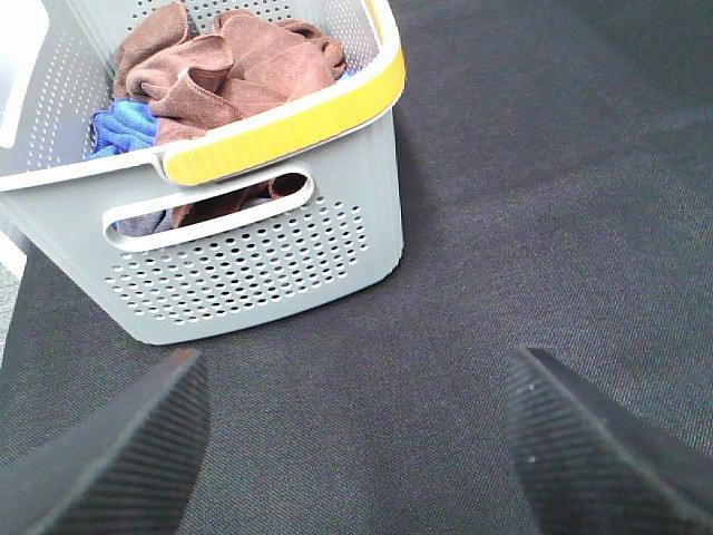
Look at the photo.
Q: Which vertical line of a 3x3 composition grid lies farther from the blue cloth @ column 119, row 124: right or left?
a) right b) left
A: a
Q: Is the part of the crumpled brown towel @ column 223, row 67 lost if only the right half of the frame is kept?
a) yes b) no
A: a
